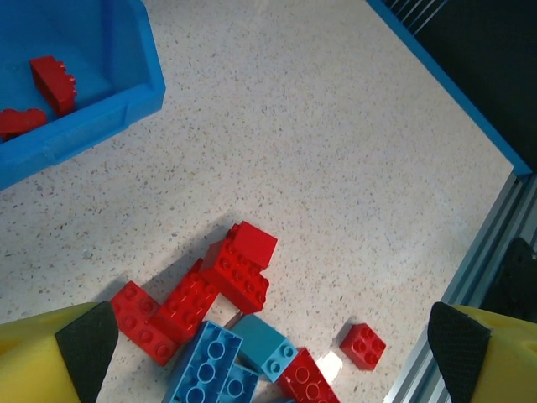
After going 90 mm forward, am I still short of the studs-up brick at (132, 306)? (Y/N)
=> Y
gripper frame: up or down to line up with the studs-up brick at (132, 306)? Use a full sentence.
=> For pointing at the studs-up brick at (132, 306), the required vertical shift in the gripper's own frame is down.
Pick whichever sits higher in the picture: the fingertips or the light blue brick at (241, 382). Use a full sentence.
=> The fingertips are higher in the picture.
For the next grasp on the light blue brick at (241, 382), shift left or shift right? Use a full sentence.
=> The side of the gripper that the light blue brick at (241, 382) is on is the left.
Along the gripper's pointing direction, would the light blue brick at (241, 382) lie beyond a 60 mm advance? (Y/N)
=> Y
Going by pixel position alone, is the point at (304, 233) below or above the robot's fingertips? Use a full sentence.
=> The point at (304, 233) appears above the robot's fingertips in the picture.
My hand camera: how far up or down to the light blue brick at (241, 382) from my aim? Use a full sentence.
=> For the arm to point straight at the light blue brick at (241, 382), its up/down shift in the gripper's own frame is 170 mm down.
